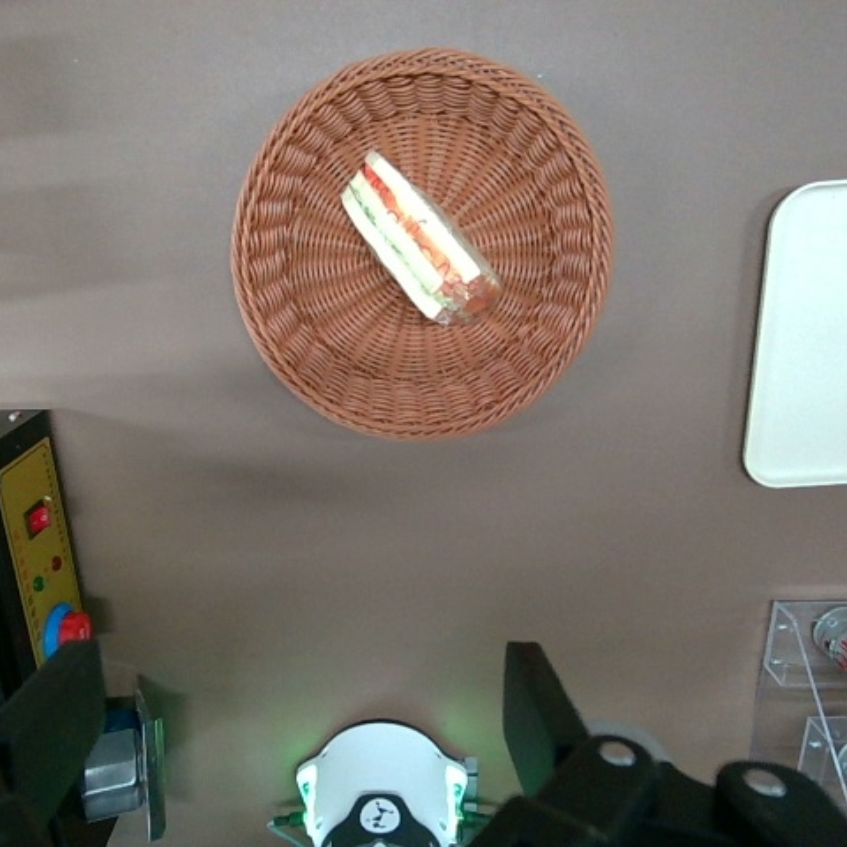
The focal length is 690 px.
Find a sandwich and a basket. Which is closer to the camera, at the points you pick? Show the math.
Sandwich: at (420, 237), depth ≈ 48.3 cm
Basket: at (322, 336), depth ≈ 59.4 cm
Comparison: 48.3 < 59.4
Answer: sandwich
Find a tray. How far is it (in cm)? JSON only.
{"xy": [832, 336], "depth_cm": 58.8}
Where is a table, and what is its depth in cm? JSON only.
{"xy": [322, 528], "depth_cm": 66.9}
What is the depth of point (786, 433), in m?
0.617
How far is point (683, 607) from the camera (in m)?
0.682
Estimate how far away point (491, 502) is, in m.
0.652
